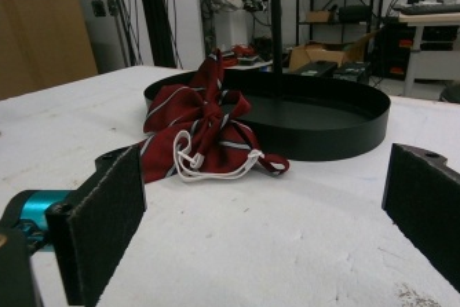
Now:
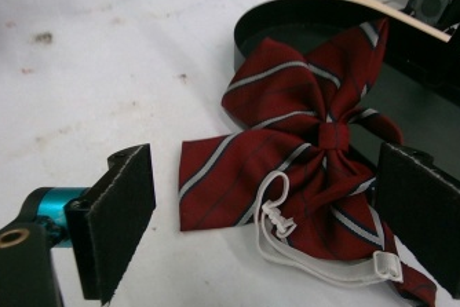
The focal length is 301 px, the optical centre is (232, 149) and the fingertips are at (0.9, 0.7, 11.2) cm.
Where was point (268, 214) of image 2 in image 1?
[181, 155]
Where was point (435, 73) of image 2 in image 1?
[277, 91]
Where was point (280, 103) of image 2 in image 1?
[177, 110]
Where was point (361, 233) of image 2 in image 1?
[238, 146]
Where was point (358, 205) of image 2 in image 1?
[231, 133]
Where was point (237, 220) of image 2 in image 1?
[166, 173]
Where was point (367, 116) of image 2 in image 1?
[225, 94]
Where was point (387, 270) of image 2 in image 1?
[254, 153]
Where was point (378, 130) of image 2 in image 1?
[233, 100]
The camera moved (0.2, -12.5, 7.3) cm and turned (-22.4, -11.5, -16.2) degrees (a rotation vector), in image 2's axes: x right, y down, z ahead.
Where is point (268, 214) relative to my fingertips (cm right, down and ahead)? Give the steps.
In image 1: (181, 155)
Lens distortion: small
Corrected for the turn = (181, 155) rotated by (22.4, 11.5, 16.2) degrees = (258, 27)
Shift in y = 27 − 214 = -187 px
Pixels from centre = 27 − 149 = -122 px
Depth = (focal length × move down − pixels from centre × move ahead) ÷ shift = (301 × (-12.5) − (-122) × 7.3) ÷ (-187) = (-3762.5 − (-890.6)) ÷ (-187) = -2871.9 ÷ (-187) = 15.4 cm
Right of the camera = (x − centre x) × depth ÷ focal length = (268 − 232) × 15.4 ÷ 301 = 1.8 cm
Down from the camera = (y − centre y) × depth ÷ focal length = (214 − 149) × 15.4 ÷ 301 = 3.3 cm
Offset = (right, down, depth) − fingertips = (1.8, 3.3, 15.4) − (0.9, 0.7, 11.2) = (0.9, 2.6, 4.2) cm
Between the fingers? no
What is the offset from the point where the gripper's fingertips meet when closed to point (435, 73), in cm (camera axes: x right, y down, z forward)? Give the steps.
In image 1: (277, 91)
Lens distortion: small
Corrected for the turn = (277, 91) rotated by (22.4, 11.5, 16.2) degrees = (393, -26)
Shift in y = -26 − 73 = -99 px
Pixels from centre = -26 − 149 = -175 px
Depth = (focal length × move down − pixels from centre × move ahead) ÷ shift = (301 × (-12.5) − (-175) × 7.3) ÷ (-99) = (-3762.5 − (-1277.5)) ÷ (-99) = -2485 ÷ (-99) = 25.1 cm
Right of the camera ≈ 17.2 cm
Down from the camera ≈ -6.4 cm
Offset = (right, down, depth) − fingertips = (17.2, -6.4, 25.1) − (0.9, 0.7, 11.2) = (16.3, -7.1, 13.9) cm
Between the fingers? no
